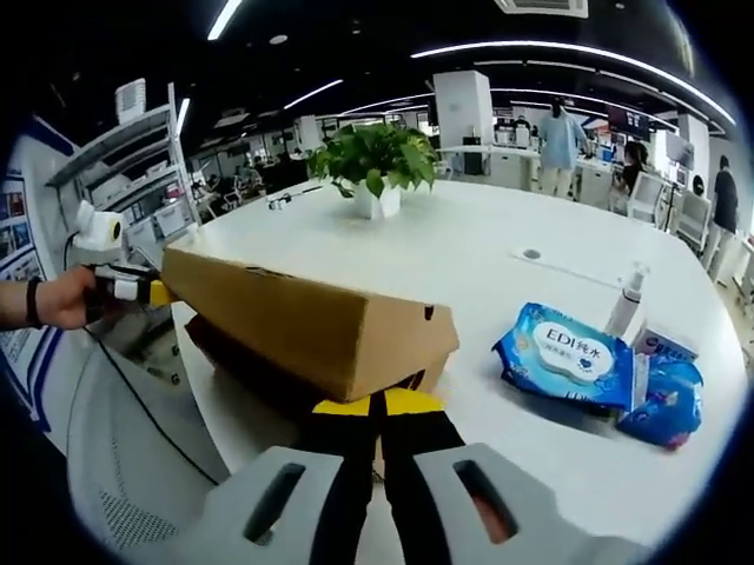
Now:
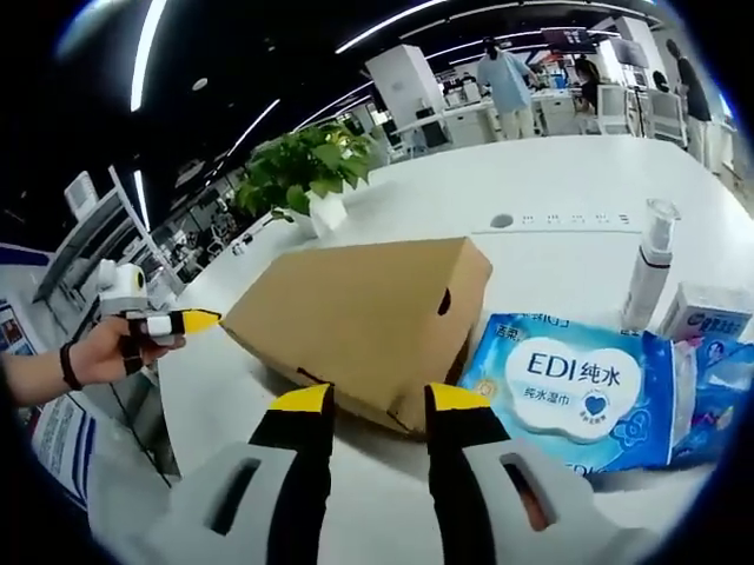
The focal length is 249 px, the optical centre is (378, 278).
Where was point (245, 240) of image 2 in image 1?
[284, 199]
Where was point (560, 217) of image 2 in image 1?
[575, 265]
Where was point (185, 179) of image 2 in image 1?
[225, 123]
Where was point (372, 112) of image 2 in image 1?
[422, 122]
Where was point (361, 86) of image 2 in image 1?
[420, 94]
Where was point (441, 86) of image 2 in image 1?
[494, 120]
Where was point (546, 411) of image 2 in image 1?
[557, 358]
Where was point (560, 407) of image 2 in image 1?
[565, 358]
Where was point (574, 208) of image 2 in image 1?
[585, 263]
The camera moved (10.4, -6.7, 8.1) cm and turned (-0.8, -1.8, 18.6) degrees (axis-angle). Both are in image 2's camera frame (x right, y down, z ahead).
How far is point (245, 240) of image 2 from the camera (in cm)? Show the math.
In image 1: (284, 199)
Lens distortion: too large to triangulate
Estimated depth ≈ 111.7 cm
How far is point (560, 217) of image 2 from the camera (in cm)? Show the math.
In image 1: (575, 265)
Lens distortion: too large to triangulate
Estimated depth ≈ 29.4 cm
